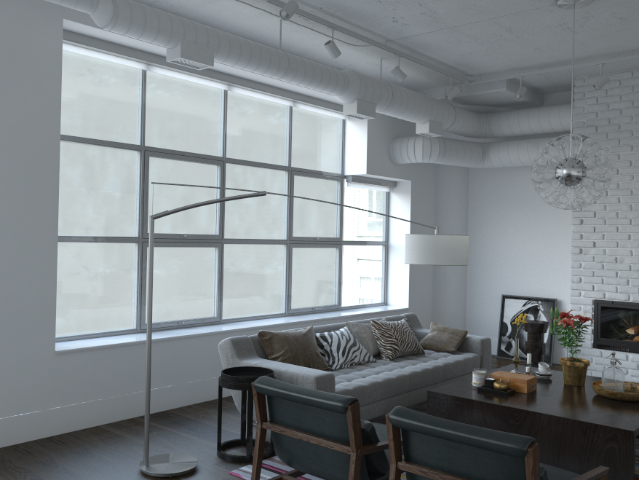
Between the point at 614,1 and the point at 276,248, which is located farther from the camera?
the point at 276,248

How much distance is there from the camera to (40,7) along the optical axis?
439 cm

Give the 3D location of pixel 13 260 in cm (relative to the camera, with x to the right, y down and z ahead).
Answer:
(-204, 14, 429)

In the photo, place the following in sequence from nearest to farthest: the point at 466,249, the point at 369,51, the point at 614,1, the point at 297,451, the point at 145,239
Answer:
the point at 297,451 < the point at 466,249 < the point at 614,1 < the point at 145,239 < the point at 369,51

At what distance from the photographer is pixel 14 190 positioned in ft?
14.1

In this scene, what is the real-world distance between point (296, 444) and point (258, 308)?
21.7m

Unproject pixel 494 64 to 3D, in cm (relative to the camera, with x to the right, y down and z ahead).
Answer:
(177, -178, 655)

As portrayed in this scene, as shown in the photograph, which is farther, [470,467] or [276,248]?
[276,248]

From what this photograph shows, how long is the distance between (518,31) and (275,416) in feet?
13.0

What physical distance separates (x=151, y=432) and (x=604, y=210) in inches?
197

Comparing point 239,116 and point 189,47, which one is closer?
point 189,47

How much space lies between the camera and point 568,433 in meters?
3.81

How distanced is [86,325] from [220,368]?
47.2 ft

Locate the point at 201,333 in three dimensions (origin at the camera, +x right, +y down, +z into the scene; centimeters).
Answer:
(-101, 80, 550)

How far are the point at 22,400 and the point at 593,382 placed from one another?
154 inches

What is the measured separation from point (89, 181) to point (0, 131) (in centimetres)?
1529

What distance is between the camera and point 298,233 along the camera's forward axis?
2695 centimetres

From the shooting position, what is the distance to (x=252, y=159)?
985 inches

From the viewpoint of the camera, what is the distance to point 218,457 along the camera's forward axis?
13.7 feet

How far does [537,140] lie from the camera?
24.4 feet

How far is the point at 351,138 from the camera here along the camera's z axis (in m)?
7.42

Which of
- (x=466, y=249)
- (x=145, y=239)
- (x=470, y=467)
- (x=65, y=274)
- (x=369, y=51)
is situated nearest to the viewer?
(x=470, y=467)

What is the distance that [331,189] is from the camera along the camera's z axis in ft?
92.8
